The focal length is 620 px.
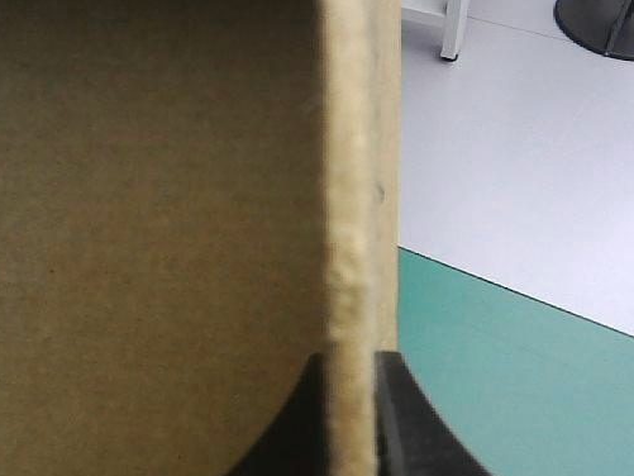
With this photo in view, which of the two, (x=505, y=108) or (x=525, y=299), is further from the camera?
(x=505, y=108)

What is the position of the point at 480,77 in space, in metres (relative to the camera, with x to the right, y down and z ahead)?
(0.529, -0.519, 2.002)

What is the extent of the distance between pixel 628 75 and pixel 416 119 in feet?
2.289

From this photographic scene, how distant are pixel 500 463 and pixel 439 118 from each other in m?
1.536

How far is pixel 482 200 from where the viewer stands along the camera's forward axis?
1.676 meters

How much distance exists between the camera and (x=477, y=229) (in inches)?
63.58

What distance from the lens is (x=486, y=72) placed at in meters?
2.017

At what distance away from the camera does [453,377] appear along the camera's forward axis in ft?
1.730

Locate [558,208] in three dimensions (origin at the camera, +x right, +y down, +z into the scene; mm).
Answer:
(641, -79, 1632)

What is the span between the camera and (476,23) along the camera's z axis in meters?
2.185

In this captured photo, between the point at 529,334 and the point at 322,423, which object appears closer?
the point at 322,423

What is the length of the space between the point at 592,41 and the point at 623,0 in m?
0.265

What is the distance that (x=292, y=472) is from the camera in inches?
3.08

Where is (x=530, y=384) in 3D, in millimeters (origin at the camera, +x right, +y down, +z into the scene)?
(180, 123, 520)

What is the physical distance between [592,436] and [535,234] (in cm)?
116.0

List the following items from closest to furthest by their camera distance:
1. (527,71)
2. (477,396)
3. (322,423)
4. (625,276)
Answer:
(322,423)
(477,396)
(625,276)
(527,71)

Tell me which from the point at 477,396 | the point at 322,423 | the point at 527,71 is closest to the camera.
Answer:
the point at 322,423

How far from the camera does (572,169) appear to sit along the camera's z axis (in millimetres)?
1721

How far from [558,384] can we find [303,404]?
0.479 metres

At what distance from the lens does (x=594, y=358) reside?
530 millimetres

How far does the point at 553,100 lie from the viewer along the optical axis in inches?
75.02

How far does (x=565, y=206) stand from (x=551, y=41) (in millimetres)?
752

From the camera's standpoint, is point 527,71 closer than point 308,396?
No
